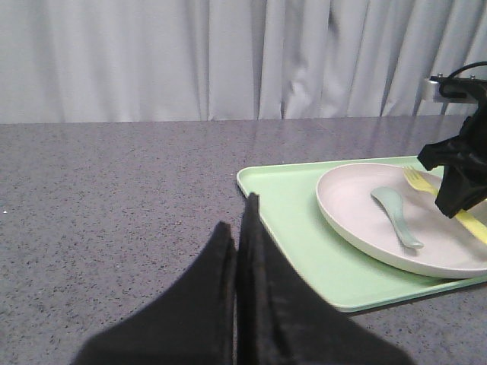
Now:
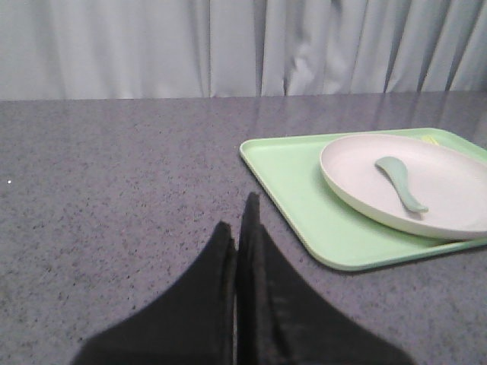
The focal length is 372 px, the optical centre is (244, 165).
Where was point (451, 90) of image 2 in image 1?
[446, 114]
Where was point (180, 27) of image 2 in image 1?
[179, 53]
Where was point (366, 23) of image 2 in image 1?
[362, 49]
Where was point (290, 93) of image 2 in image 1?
[287, 117]
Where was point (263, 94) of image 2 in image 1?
[261, 118]
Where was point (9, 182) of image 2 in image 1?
[5, 212]
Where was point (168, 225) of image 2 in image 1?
[163, 260]
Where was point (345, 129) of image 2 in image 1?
[341, 155]
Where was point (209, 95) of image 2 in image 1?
[207, 118]
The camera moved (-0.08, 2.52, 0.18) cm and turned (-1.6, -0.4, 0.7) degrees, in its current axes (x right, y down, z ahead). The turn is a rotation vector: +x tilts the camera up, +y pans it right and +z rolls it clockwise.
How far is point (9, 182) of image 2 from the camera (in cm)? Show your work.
In image 1: (5, 212)
Lens distortion: small
Without the rotation = (5, 212) rotated by (1.6, 0.4, -0.7) degrees = (10, 204)
Parallax in y = 204 - 182 = 22 px
Pixels from centre = 204 - 165 = 39 px
Depth = (focal length × move down - pixels from centre × move ahead) / parallax = (372 × 2.52 - 39 × 0.18) / 22 = (937.44 - 7.02) / 22 = 930.42 / 22 = 42.3 cm
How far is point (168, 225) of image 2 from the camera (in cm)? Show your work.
In image 1: (163, 260)
Lens distortion: small
Without the rotation = (163, 260) rotated by (1.6, 0.4, -0.7) degrees = (167, 250)
Parallax in y = 250 - 225 = 25 px
Pixels from centre = 250 - 165 = 85 px
Depth = (focal length × move down - pixels from centre × move ahead) / parallax = (372 × 2.52 - 85 × 0.18) / 25 = (937.44 - 15.3) / 25 = 922.14 / 25 = 36.9 cm
